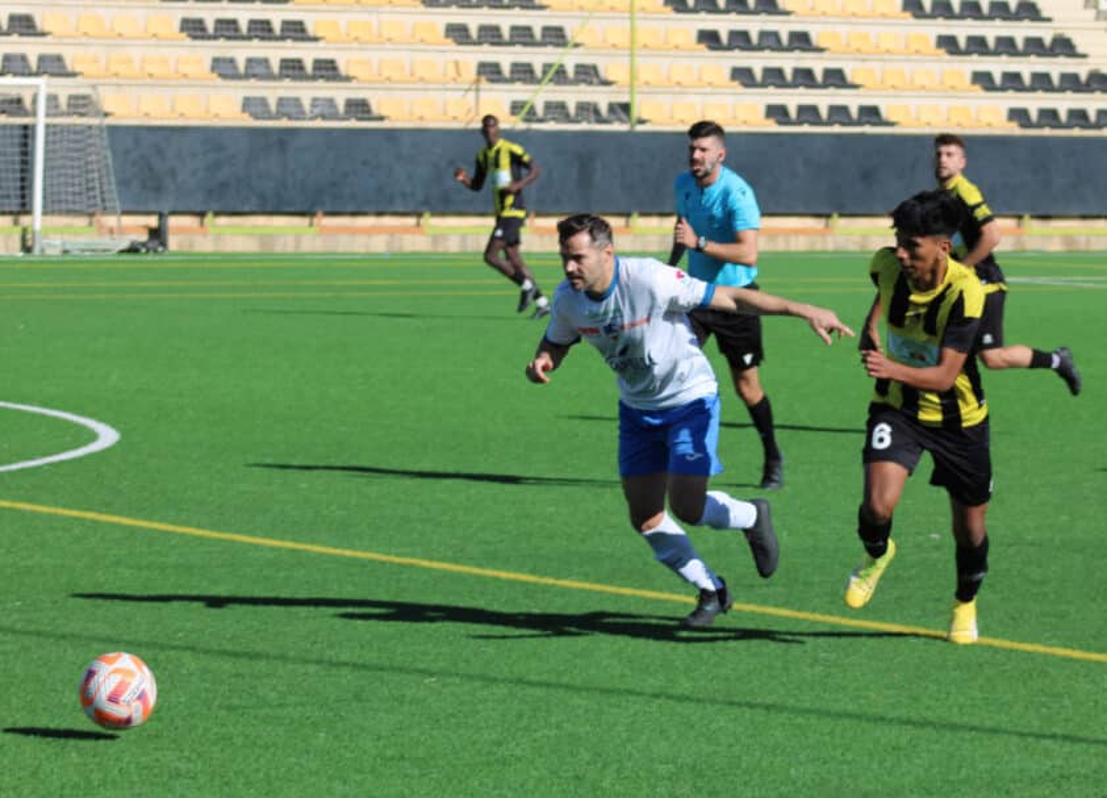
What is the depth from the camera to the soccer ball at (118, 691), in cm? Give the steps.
Opposite edges: (78, 693), (158, 693)
Physical span across the line of sight ≈ 25.0 cm
Apparent span = 158 − 78 = 80 px
Focal length ≈ 3950 px
Distance = focal length × physical span ÷ apparent span = 3950 × 25.0 ÷ 80 = 1234.4 cm
